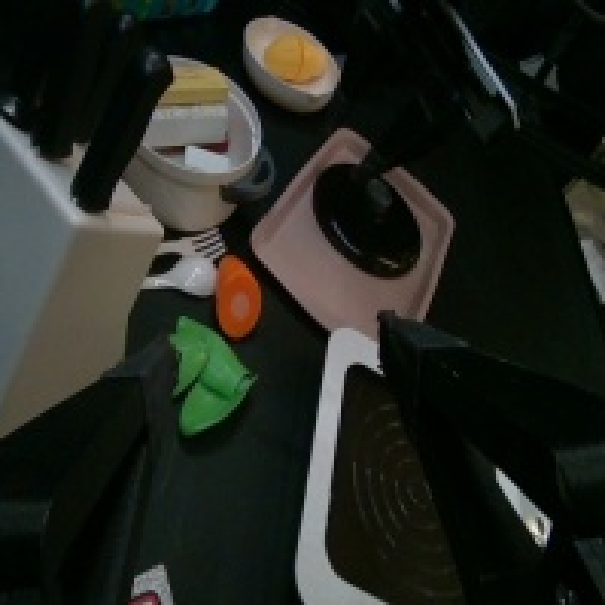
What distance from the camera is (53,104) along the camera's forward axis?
0.167 m

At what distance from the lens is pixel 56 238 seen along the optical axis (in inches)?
6.60

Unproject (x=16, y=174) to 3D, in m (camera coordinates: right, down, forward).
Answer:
(-0.108, -0.036, 0.171)

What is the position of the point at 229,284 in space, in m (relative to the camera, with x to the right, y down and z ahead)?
(-0.053, -0.010, 0.340)

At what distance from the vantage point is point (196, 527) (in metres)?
0.267

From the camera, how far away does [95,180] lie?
16.8 cm

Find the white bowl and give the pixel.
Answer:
(196, 177)

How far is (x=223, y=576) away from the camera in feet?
0.855

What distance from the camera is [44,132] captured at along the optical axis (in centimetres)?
17.1

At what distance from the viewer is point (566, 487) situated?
0.053m

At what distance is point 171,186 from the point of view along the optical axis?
344 millimetres

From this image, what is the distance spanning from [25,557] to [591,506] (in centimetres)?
6.4

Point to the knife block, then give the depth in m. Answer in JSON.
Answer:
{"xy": [13, 259], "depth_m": 0.174}
